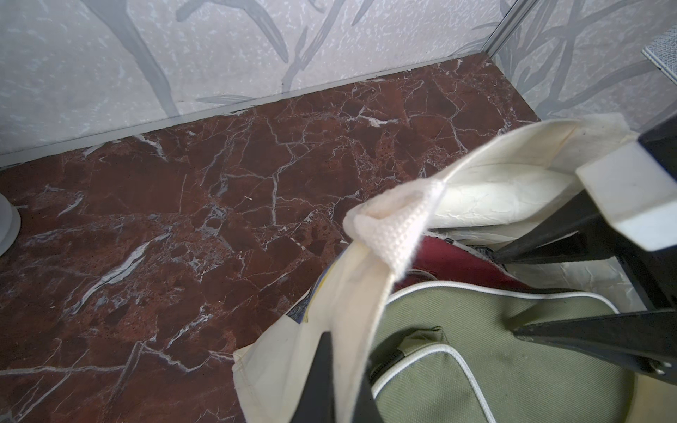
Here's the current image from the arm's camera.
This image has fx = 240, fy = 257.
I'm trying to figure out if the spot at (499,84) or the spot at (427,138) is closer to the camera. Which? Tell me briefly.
Closer: the spot at (427,138)
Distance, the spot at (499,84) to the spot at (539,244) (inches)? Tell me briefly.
23.7 inches or so.
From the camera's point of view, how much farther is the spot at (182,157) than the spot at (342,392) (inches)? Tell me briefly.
The spot at (182,157) is 11.8 inches farther back.
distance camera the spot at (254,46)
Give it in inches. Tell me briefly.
14.9 inches, roughly.
